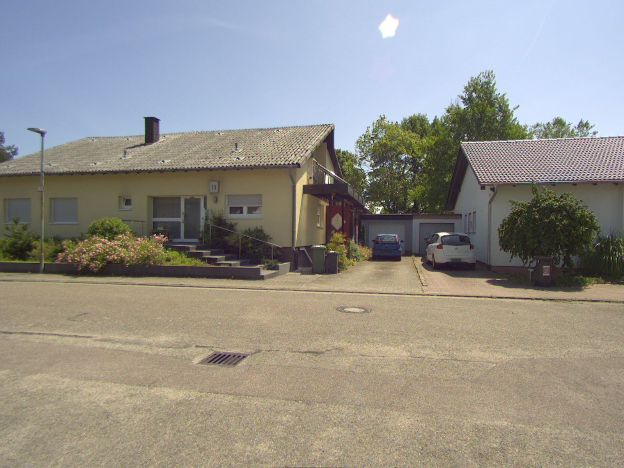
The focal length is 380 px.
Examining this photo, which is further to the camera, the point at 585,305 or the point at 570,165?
the point at 570,165

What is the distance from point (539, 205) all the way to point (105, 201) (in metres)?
17.7

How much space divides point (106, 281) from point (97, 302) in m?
3.62

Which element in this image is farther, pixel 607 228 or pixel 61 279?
pixel 607 228

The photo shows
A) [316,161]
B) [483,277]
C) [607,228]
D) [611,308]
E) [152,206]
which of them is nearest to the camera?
[611,308]

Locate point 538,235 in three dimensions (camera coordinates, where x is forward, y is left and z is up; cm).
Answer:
(1228, -722, -4)

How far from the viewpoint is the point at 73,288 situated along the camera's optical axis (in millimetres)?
9501

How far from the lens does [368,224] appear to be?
26.9 metres

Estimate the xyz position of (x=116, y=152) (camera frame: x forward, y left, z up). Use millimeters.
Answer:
(19268, 9862, 3925)

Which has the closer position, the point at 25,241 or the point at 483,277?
the point at 483,277

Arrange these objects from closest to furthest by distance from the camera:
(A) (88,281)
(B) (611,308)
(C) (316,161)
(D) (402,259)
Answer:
(B) (611,308), (A) (88,281), (D) (402,259), (C) (316,161)

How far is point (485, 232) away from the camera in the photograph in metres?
16.4

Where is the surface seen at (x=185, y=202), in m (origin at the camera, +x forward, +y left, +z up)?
(17.22, 5.70, 1.34)

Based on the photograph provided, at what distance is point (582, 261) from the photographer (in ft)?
46.6

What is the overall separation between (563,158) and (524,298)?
1052 cm

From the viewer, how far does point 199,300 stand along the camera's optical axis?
8245mm

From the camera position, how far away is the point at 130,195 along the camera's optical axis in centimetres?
1737

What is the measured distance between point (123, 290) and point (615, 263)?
615 inches

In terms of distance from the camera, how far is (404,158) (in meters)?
54.8

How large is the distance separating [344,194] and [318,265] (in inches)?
244

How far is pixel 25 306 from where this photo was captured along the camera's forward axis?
7339 millimetres

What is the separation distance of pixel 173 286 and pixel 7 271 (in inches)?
272

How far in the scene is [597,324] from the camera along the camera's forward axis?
22.0ft
